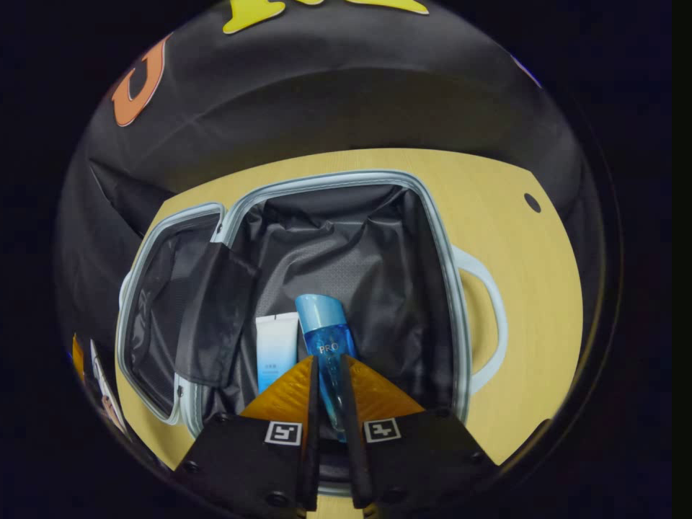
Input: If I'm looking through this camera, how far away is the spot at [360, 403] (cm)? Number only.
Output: 8.5
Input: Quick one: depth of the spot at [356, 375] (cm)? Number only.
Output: 11.4
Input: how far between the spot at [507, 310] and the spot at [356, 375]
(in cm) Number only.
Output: 24.2
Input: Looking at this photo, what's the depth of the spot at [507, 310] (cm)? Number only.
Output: 24.6
